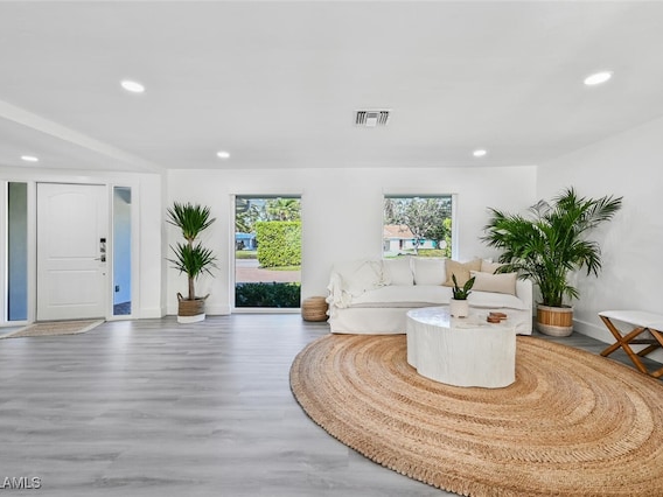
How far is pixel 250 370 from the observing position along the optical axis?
2.67m

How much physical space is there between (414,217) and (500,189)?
1385 mm

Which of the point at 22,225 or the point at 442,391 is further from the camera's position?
the point at 22,225

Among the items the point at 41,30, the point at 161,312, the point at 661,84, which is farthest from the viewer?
the point at 161,312

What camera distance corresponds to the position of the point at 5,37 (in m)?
1.65

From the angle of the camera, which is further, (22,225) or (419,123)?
(22,225)

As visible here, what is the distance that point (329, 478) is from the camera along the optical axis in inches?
57.3

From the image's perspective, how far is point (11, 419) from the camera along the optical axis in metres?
1.93

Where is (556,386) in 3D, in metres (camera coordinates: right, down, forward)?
(1.80, 1.10, 2.30)

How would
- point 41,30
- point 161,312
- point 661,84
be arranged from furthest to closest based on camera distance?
point 161,312, point 661,84, point 41,30

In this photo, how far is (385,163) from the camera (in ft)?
14.4

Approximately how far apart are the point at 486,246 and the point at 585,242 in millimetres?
1261

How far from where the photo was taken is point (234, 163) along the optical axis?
436 cm

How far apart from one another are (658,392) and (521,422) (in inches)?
52.8

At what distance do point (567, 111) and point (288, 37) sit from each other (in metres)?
2.56

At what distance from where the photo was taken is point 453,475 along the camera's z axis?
144 cm

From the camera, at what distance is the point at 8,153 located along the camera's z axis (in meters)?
3.43

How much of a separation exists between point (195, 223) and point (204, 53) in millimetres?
2938

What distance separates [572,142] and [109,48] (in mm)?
4571

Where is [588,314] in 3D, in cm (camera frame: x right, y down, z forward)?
(327, 84, 366)

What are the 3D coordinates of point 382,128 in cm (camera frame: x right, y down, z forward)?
(52, -124, 299)

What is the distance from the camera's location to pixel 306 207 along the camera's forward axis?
186 inches

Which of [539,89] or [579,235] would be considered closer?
[539,89]
